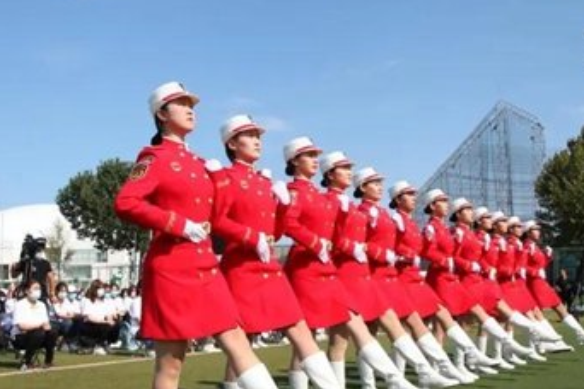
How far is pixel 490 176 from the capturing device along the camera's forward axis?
55530 mm

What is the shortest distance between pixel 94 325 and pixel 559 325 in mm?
12682

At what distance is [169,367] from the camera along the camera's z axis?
16.5 ft

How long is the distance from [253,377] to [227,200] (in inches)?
50.5

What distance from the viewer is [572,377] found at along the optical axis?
975 cm

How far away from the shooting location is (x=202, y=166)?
5360mm

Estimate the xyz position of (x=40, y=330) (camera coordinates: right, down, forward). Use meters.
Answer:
(-4.26, 2.29, 13.08)

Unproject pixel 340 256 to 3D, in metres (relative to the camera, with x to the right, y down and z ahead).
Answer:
(0.45, 0.58, 7.32)

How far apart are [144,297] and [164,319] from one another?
24cm

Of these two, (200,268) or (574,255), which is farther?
(574,255)

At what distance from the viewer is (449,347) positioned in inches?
574

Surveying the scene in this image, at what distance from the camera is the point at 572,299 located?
22.6m

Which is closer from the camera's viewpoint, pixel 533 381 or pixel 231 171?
pixel 231 171

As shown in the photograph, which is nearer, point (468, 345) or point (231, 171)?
point (231, 171)

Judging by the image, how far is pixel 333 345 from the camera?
7.11 m

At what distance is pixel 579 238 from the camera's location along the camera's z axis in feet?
163

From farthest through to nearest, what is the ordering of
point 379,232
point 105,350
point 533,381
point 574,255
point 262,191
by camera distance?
point 574,255
point 105,350
point 533,381
point 379,232
point 262,191

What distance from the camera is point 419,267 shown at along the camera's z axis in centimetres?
896

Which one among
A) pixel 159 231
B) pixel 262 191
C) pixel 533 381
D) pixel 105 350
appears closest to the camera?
pixel 159 231

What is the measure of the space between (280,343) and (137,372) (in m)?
7.50

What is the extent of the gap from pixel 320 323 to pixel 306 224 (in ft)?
2.86

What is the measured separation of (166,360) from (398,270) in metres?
4.18

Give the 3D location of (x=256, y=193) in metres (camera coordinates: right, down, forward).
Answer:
(-0.26, 0.00, 5.82)
